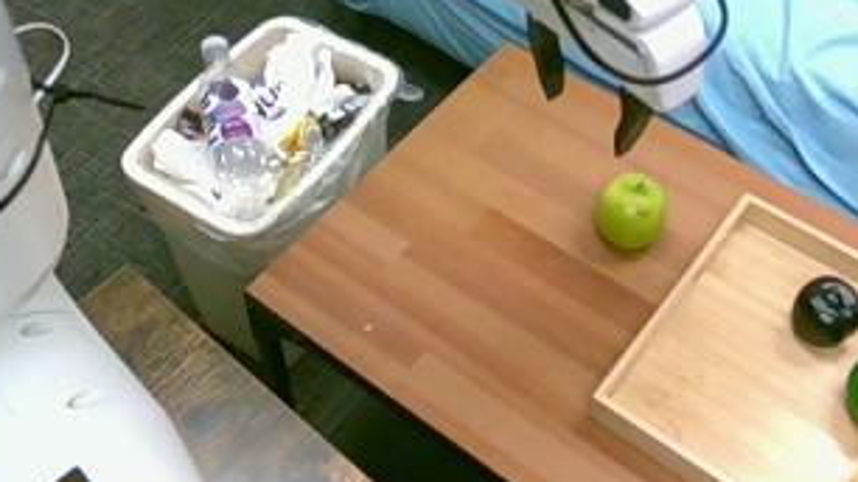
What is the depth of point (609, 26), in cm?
81.1
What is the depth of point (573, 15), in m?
0.847
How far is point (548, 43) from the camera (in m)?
0.921
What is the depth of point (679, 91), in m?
0.792
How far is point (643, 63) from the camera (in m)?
0.793
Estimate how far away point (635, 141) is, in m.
0.896
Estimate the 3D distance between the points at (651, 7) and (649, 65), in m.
0.060
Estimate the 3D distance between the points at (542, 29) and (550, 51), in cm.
2.1
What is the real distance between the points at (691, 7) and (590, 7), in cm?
8.3
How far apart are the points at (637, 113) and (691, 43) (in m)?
0.103
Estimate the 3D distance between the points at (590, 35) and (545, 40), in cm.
8.7
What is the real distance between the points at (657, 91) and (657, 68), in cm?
2.6
